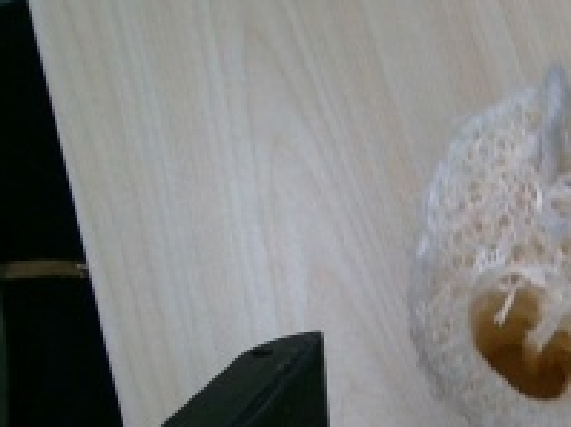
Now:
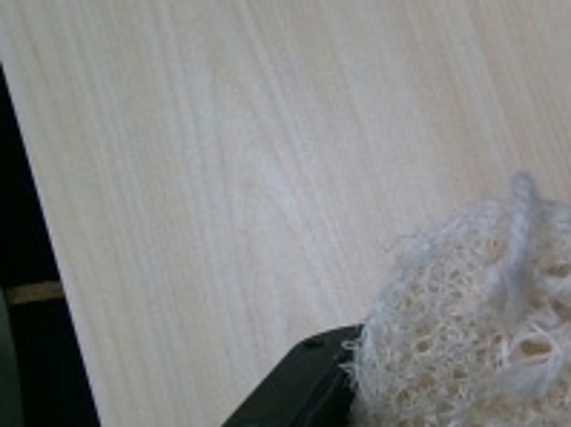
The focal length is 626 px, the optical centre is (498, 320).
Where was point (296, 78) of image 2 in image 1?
[327, 44]
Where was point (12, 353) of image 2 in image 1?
[1, 328]
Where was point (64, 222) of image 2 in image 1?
[85, 173]
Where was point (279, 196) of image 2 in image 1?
[306, 153]
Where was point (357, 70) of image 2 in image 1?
[386, 38]
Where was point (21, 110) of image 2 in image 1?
[48, 65]
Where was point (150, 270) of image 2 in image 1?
[171, 221]
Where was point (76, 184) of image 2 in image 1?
[100, 137]
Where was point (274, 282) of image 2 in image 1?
[296, 235]
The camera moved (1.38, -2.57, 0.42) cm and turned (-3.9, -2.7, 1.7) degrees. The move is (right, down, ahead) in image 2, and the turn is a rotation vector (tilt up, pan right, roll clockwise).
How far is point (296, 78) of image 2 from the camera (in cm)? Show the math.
Same point in image 1: (327, 44)
Lens distortion: small
Corrected for the turn = (327, 44) rotated by (3.9, 2.7, -1.7) degrees = (344, 0)
Parallax in y = 0 − 78 = -78 px
Pixels from centre = 0 − 320 = -320 px
Depth = (focal length × move down − pixels from centre × move ahead) / parallax = (626 × (-2.57) − (-320) × 0.42) / (-78) = (-1608.82 − (-134.4)) / (-78) = -1474.42 / (-78) = 18.9 cm
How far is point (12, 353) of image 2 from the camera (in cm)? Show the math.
Same point in image 1: (1, 328)
Lens distortion: small
Corrected for the turn = (1, 328) rotated by (3.9, 2.7, -1.7) degrees = (47, 300)
Parallax in y = 300 − 353 = -53 px
Pixels from centre = 300 − 320 = -20 px
Depth = (focal length × move down − pixels from centre × move ahead) / parallax = (626 × (-2.57) − (-20) × 0.42) / (-53) = (-1608.82 − (-8.4)) / (-53) = -1600.42 / (-53) = 30.2 cm
